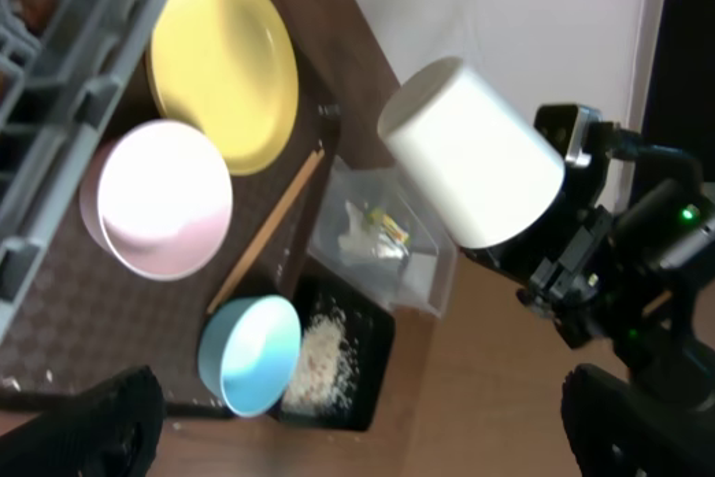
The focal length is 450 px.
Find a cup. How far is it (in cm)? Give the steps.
Pixel: (471, 147)
Endpoints: (413, 75), (529, 226)
Size in pixels = sqrt((529 - 413)^2 + (226 - 75)^2) = 190 px
Real size ≈ 10.2 cm
Distance from the camera = focal length * real size / size in pixels = 450 * 10.2 / 190 = 24.2 cm
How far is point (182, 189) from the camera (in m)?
0.379
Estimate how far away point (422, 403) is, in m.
1.033
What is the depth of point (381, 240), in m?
0.709
